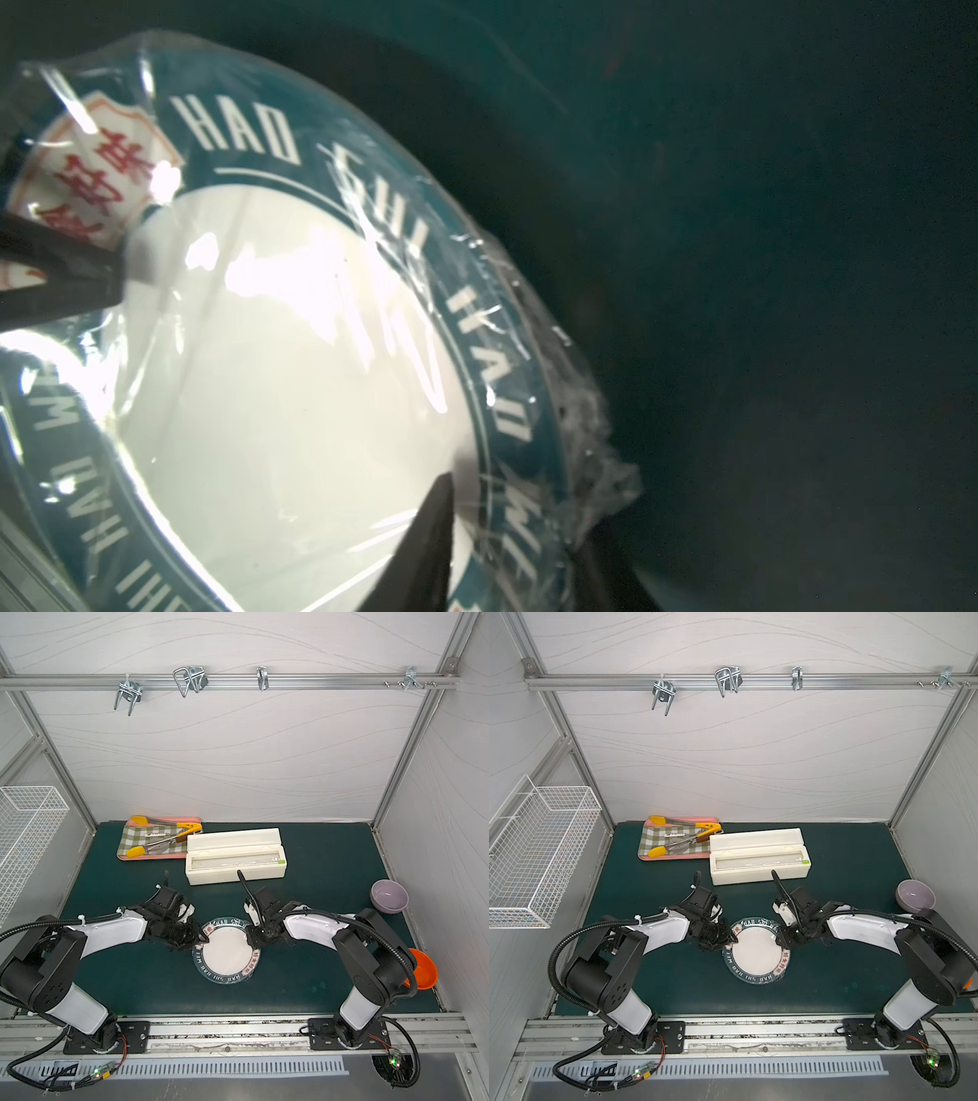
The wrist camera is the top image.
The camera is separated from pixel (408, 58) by 9.0 centimetres.
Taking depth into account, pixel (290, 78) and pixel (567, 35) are 6.3 centimetres apart.
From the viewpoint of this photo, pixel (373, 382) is 9.3 centimetres away.
